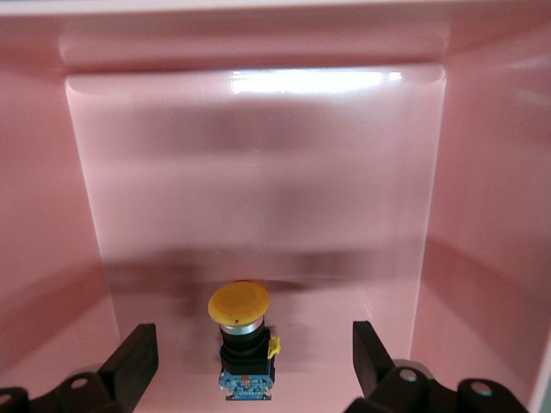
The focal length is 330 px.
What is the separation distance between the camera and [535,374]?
139 mm

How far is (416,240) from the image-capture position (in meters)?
0.22

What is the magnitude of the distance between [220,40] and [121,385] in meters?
0.13

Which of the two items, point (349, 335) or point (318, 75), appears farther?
point (349, 335)

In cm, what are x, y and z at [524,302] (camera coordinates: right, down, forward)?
(10.7, 4.1, 14.3)

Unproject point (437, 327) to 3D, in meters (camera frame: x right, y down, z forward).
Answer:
(0.101, 0.075, 0.208)

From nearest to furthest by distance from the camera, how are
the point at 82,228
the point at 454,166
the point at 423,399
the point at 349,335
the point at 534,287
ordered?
the point at 423,399 → the point at 534,287 → the point at 454,166 → the point at 82,228 → the point at 349,335

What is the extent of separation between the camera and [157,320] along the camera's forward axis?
0.810 feet

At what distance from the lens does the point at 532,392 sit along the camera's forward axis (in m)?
0.14

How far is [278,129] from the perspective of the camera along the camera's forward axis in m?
0.20

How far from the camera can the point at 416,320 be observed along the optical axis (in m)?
0.23

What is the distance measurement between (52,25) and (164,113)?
9.6 cm

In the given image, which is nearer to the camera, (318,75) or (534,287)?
(534,287)

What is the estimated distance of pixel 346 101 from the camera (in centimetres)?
19.1

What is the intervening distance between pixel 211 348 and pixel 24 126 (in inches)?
7.47

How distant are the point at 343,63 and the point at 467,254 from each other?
12.2 centimetres

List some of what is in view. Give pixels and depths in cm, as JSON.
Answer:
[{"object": "button", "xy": [243, 343], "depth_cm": 21.3}]

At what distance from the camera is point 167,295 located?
0.786 ft
